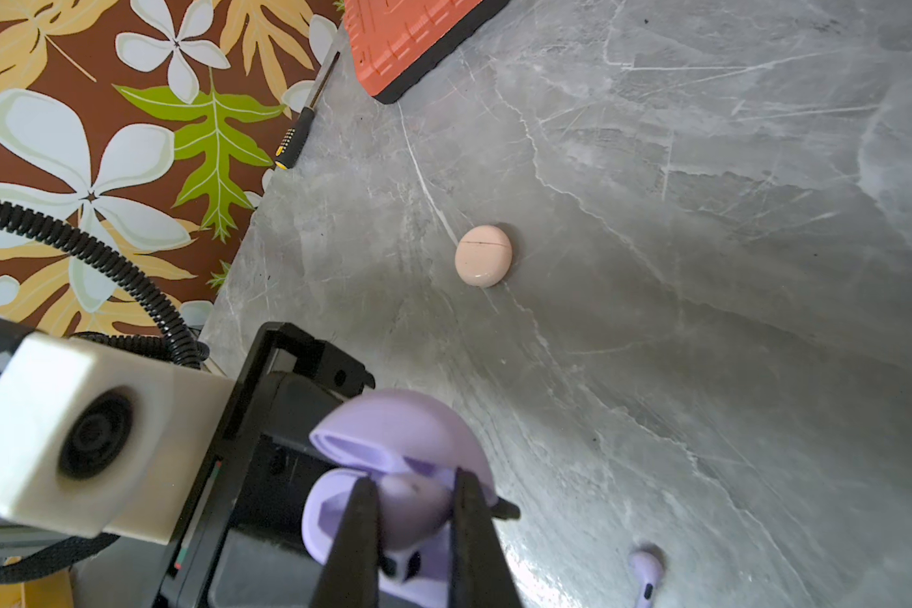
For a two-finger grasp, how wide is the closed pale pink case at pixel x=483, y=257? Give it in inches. 1.9
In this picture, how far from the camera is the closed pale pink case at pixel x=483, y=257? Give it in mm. 354
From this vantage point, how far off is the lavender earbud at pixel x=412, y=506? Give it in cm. 8.7
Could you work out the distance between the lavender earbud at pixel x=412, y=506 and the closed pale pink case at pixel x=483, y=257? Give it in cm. 27.8
